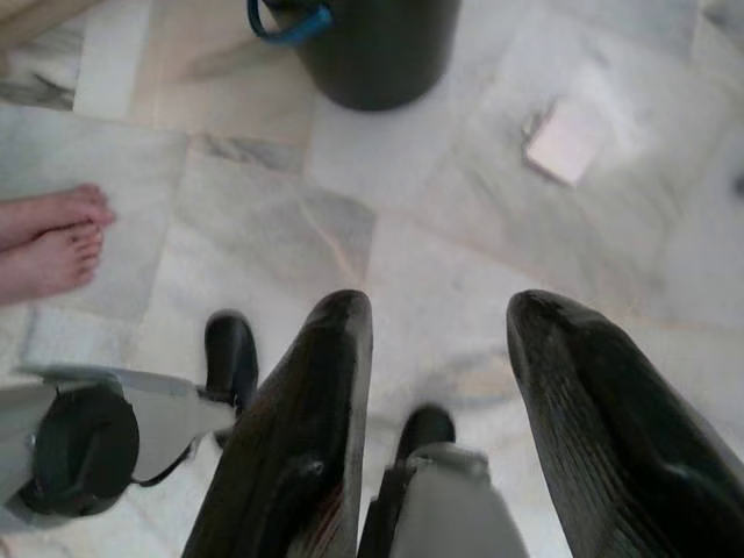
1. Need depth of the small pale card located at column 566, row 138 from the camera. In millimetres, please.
702 millimetres.
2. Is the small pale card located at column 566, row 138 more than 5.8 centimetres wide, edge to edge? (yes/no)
Yes.
